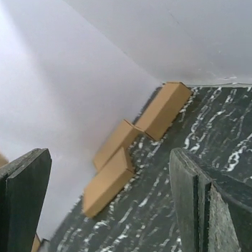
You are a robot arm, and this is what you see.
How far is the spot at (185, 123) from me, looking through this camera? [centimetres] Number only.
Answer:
76.3
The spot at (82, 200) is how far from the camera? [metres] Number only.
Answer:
0.996
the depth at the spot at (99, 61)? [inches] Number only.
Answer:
40.4
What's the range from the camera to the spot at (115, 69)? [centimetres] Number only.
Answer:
104.9
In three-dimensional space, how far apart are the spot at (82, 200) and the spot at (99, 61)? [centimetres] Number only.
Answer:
50.4
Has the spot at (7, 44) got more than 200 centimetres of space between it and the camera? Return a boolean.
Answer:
false
